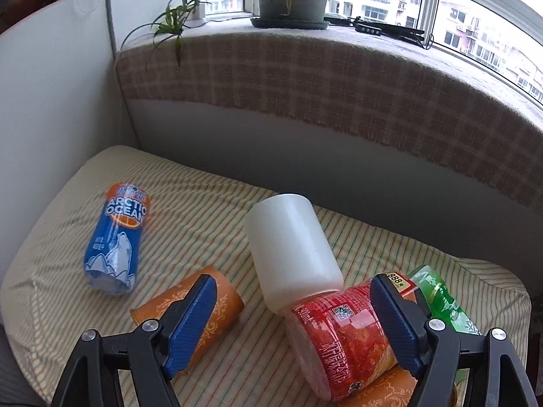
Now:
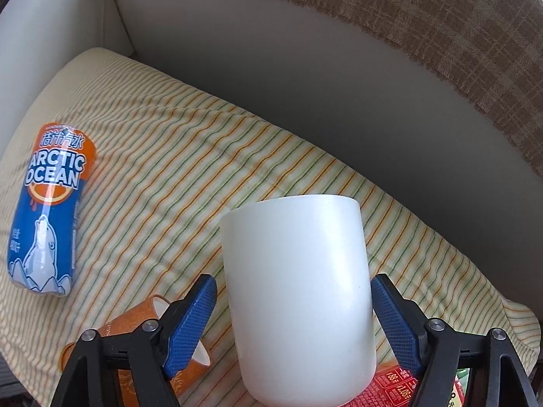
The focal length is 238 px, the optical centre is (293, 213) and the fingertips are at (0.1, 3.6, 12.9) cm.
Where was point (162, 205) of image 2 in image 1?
[202, 235]
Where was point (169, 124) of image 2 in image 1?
[199, 193]
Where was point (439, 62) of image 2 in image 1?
[382, 136]
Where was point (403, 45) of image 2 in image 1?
[360, 133]
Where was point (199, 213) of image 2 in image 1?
[226, 236]
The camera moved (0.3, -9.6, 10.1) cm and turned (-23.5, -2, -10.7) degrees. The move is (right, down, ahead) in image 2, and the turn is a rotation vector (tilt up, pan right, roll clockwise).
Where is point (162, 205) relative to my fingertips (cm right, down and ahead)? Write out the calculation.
In image 1: (202, 235)
Lens distortion: significant, but it mostly cancels in the depth
Corrected for the turn = (202, 235) rotated by (23.5, 2, 10.7) degrees = (213, 118)
Parallax in y = 118 − 205 = -87 px
Pixels from centre = 118 − 213 = -95 px
Depth = (focal length × move down − pixels from centre × move ahead) / parallax = (238 × (-9.6) − (-95) × 10.1) / (-87) = (-2284.8 − (-959.5)) / (-87) = -1325.3 / (-87) = 15.2 cm
Right of the camera ≈ -9.4 cm
Down from the camera ≈ -0.6 cm
Offset = (right, down, depth) − fingertips = (-9.4, -0.6, 15.2) − (0.1, 3.6, 12.9) = (-9.5, -4.2, 2.3) cm
Between the fingers? no
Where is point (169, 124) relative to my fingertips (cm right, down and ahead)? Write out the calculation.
In image 1: (199, 193)
Lens distortion: too large to triangulate
Depth by eye ≈ 16.9 cm
Right of the camera ≈ -10.3 cm
Down from the camera ≈ -7.5 cm
Offset = (right, down, depth) − fingertips = (-10.3, -7.5, 16.9) − (0.1, 3.6, 12.9) = (-10.4, -11.1, 4.0) cm
Between the fingers? no
